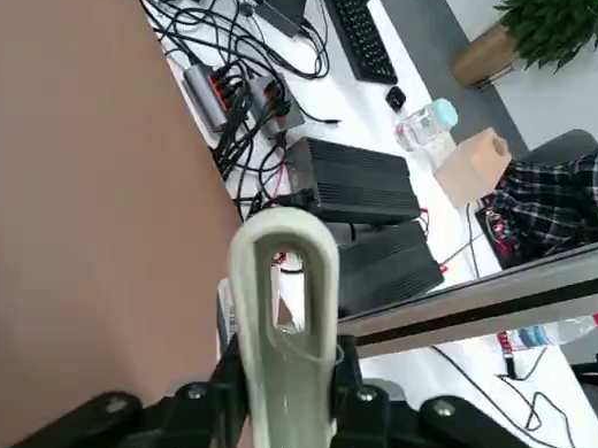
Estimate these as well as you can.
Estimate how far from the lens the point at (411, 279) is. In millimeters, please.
I'd estimate 699 mm.
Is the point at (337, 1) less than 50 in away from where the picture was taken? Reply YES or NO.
YES
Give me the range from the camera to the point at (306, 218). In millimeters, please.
The depth is 128 mm.
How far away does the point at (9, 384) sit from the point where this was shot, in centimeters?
Approximately 39.6 cm.
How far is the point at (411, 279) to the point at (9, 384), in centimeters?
That's roughly 52.5 cm.
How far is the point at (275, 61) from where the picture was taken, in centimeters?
The depth is 76.8 cm.
